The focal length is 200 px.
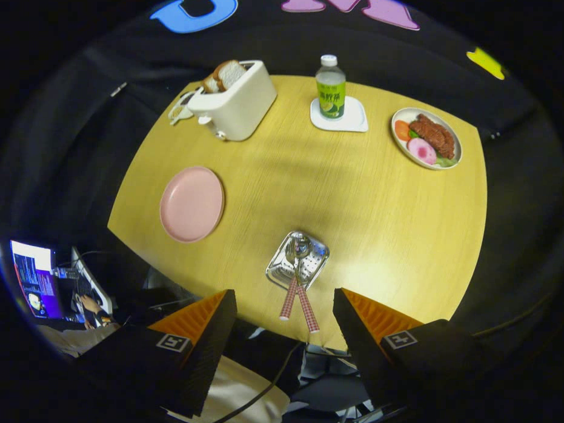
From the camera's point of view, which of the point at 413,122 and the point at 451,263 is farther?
the point at 413,122

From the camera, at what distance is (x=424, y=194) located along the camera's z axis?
349 millimetres

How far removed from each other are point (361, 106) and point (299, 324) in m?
0.62

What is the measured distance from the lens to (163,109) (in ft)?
2.84

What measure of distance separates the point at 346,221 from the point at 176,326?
356 millimetres

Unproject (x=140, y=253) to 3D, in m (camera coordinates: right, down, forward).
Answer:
(-0.445, 0.143, 0.494)

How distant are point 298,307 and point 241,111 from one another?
19.77 inches

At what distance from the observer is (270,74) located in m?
0.55

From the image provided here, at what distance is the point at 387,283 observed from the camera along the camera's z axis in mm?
327

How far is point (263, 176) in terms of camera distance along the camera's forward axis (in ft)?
1.48

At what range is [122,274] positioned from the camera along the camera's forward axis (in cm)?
99.9

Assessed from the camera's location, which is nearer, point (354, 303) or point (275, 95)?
point (354, 303)

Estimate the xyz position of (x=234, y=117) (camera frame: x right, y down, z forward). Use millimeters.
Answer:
(-106, -237, 385)

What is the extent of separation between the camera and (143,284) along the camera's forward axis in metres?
1.21

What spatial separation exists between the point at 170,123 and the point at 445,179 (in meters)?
0.87

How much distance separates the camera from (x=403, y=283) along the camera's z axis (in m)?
0.32

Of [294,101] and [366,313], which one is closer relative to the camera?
[366,313]
